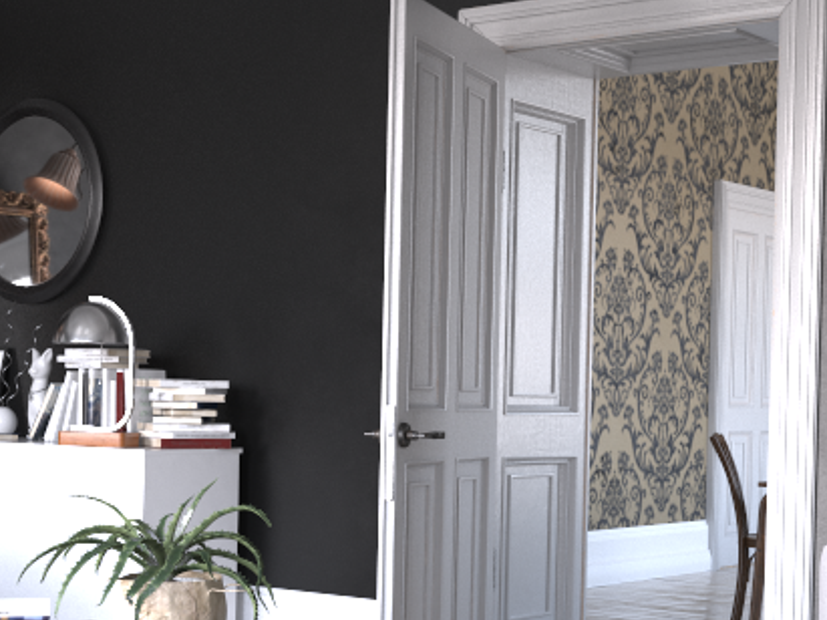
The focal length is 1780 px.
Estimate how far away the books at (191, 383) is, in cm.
711.7
